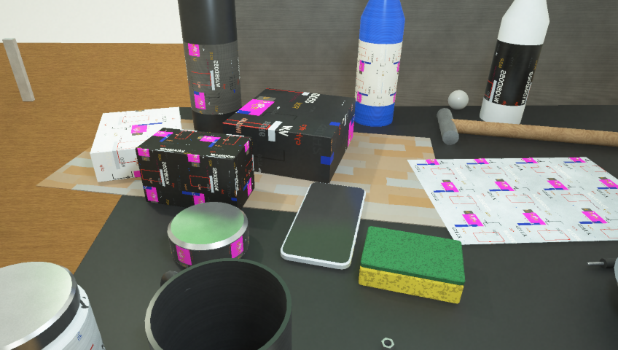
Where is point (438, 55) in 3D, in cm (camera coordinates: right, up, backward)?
(31.9, 29.4, -102.0)

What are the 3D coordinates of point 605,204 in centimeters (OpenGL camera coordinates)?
(39.6, -3.9, -55.2)

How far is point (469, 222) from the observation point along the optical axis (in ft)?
1.67

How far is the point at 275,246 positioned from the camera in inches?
18.34

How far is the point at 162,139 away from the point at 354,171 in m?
0.27

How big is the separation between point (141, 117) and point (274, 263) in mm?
376

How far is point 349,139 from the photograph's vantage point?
696 millimetres

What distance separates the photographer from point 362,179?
600 mm

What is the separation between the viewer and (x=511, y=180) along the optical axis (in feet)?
1.98

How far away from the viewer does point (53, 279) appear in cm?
26.8

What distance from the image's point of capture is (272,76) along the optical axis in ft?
3.35

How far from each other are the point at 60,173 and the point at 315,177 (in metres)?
0.37

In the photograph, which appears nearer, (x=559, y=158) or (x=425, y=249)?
(x=425, y=249)

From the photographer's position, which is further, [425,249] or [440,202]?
[440,202]

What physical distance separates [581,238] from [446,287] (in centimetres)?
21.7

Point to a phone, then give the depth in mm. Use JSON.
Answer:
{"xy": [325, 226], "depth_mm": 485}

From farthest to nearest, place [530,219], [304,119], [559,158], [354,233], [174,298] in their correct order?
[559,158]
[304,119]
[530,219]
[354,233]
[174,298]

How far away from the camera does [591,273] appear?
17.19 inches
